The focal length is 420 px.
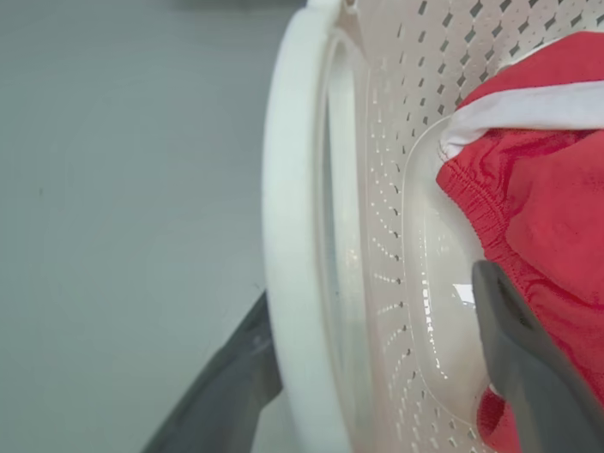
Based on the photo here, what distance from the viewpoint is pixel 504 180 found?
6.67 inches

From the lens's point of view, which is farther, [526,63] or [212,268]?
[212,268]

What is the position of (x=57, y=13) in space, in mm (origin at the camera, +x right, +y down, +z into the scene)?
(-152, -134, 303)

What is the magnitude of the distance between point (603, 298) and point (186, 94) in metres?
0.251

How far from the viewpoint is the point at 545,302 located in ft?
0.480

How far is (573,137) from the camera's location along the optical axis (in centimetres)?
15.1

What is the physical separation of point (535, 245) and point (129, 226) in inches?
8.70

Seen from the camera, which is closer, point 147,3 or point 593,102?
point 593,102

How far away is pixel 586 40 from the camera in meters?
0.153

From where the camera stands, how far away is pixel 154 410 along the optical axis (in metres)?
0.238

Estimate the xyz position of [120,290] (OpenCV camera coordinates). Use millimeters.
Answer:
(-101, 37, 258)

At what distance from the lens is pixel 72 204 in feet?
0.899

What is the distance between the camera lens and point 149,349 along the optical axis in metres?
0.247

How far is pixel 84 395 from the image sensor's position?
24.8 cm

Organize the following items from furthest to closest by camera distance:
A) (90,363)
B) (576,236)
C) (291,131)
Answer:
(90,363), (576,236), (291,131)

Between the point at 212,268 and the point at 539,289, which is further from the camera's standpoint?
the point at 212,268

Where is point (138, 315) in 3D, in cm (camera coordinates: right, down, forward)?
(-9.0, 5.1, 25.3)

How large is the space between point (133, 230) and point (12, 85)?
0.407 ft

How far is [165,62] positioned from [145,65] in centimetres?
1.2

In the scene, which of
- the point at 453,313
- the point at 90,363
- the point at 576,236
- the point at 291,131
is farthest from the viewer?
the point at 90,363

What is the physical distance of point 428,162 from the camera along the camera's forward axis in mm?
195

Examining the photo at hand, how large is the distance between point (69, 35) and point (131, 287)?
16.6 cm
